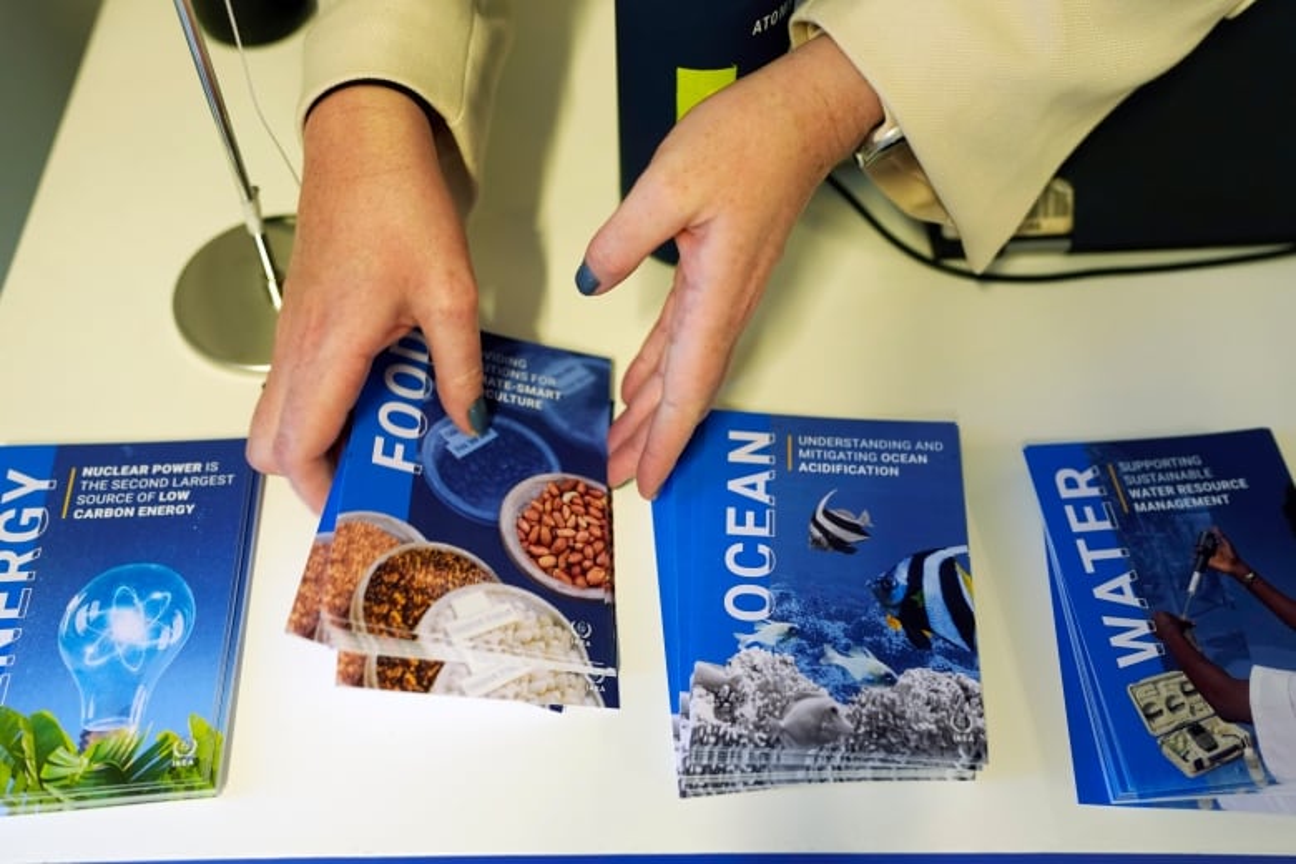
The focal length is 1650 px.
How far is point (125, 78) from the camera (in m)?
1.092
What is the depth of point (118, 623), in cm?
84.7
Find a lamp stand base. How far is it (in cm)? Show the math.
Pixel: (231, 296)
Endpoints: (215, 361), (266, 220)
Apparent span = √((266 - 215)² + (361 - 220)²) = 150 px
Real span ≈ 8.9 cm
Depth = focal length × real span / apparent span = 1650 × 8.9 / 150 = 97.9 cm
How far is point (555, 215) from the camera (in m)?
1.025
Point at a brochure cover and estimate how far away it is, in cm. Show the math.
Pixel: (819, 603)
Endpoints: (800, 417), (836, 780)
Apparent span = √((836 - 800)² + (780 - 417)²) = 365 px
Real span ≈ 19.0 cm
Depth = focal length × real span / apparent span = 1650 × 19.0 / 365 = 85.9 cm
